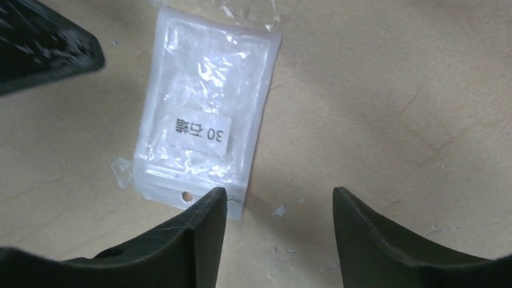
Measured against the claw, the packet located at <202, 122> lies left.
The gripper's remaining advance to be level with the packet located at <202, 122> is 32 mm.
